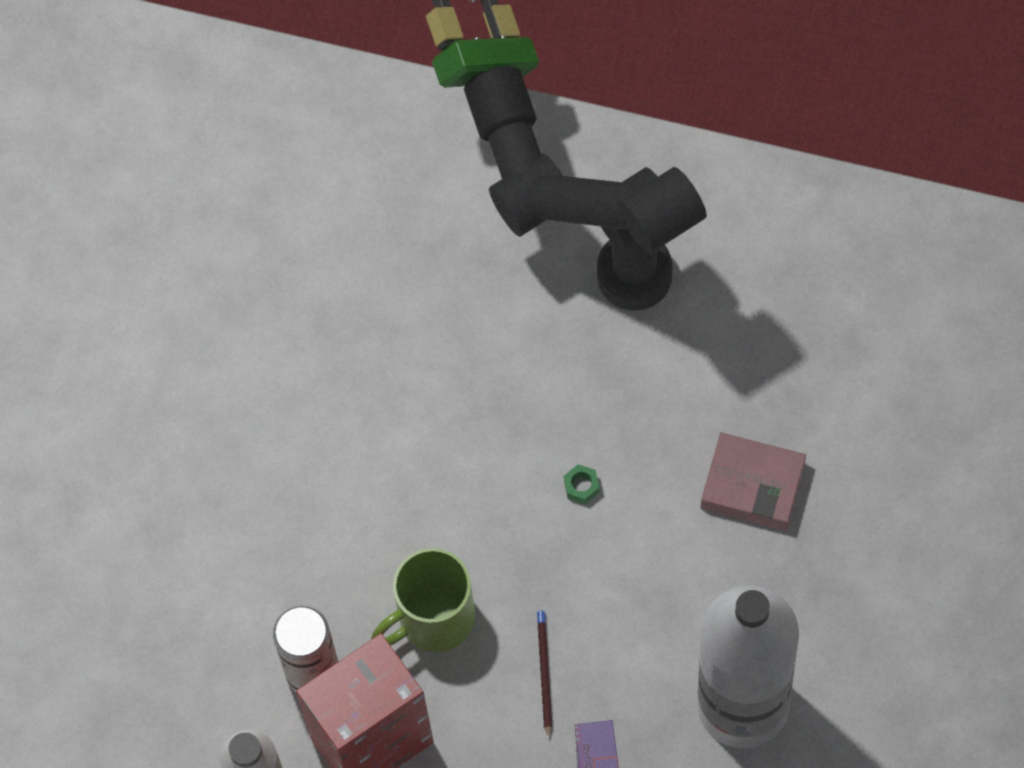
What depth does the camera see the box near (753,481) at?
Answer: About 3.47 m.
Range to the pen near (544,672)?
Answer: About 3.43 m.
What distance is there between the pen near (544,672) and point (48,523)?
Answer: About 0.51 m.
Distance of the mug near (431,601) from camera < 2 m?
Answer: No.
Estimate the true distance between the mug near (431,601) and the box near (753,481).
Answer: About 0.33 m.
In this picture, how far from the camera is point (378,298)?
Answer: About 3.59 m.
Depth to point (48,523), please.
Answer: About 3.51 m.
Could you work out the distance between point (403,609) and point (411,601)?
Answer: About 0.10 m.
